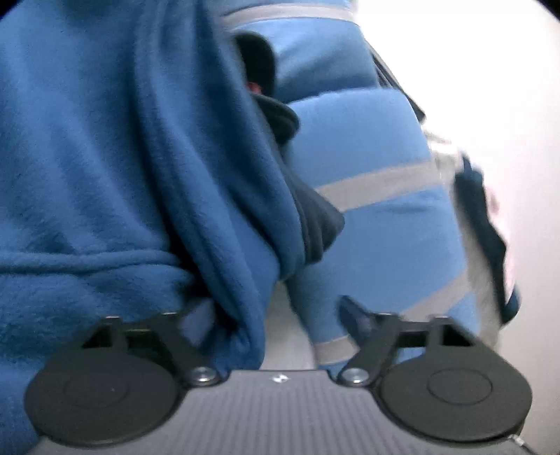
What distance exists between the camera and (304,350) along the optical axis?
11.51 inches

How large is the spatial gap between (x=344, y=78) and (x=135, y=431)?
0.522 m

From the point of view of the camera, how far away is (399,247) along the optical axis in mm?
373

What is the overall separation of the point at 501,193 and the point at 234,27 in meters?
0.848

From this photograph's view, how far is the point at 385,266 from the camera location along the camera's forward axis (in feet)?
1.219

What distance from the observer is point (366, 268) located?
14.65 inches

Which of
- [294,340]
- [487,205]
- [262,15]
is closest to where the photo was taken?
[294,340]

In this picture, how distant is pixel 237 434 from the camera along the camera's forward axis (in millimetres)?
39

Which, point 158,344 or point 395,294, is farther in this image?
point 395,294

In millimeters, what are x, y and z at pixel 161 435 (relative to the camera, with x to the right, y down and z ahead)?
(-22, 38, 35)

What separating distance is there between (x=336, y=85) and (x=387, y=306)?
0.390 meters

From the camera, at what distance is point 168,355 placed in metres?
0.067

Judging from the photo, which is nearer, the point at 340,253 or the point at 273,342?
the point at 273,342

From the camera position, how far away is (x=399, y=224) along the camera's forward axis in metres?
0.375

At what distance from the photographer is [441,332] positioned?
0.072 m

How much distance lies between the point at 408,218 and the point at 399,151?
116 millimetres

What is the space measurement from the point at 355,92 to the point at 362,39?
15.0 cm

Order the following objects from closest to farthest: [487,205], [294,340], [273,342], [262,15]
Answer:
1. [273,342]
2. [294,340]
3. [262,15]
4. [487,205]

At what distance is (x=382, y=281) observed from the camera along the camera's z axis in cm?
37.1

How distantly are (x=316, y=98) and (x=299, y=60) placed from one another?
0.254 ft

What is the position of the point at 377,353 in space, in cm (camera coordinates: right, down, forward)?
(2.8, 3.3, 6.6)

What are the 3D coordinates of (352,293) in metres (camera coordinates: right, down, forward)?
(0.110, 0.082, 0.372)

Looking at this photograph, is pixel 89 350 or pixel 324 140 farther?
pixel 324 140
